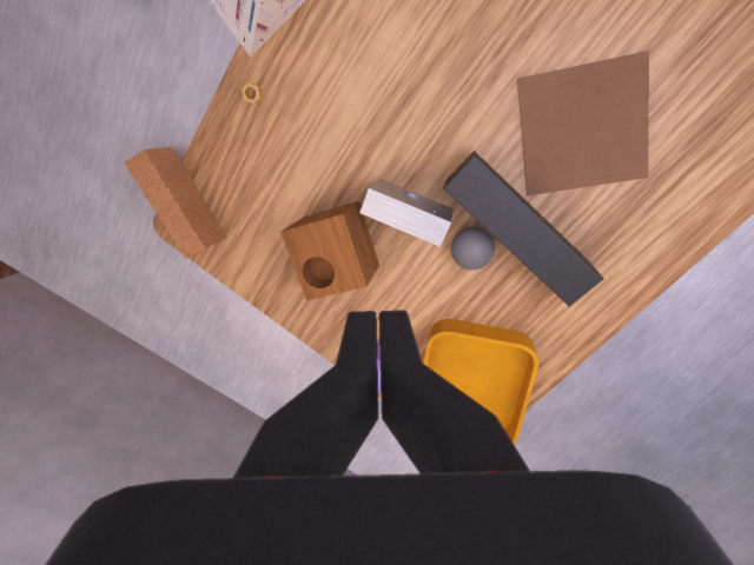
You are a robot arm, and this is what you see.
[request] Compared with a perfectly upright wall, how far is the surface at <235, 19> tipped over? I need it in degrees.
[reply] ~40 degrees
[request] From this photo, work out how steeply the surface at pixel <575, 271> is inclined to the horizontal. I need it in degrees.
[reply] ~0 degrees
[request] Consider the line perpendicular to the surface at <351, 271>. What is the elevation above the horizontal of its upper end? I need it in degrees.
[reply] ~90 degrees
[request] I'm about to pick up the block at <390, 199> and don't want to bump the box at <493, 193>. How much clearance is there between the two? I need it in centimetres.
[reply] ~1.4 cm
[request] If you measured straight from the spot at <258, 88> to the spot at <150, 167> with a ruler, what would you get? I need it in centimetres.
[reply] ~12.5 cm
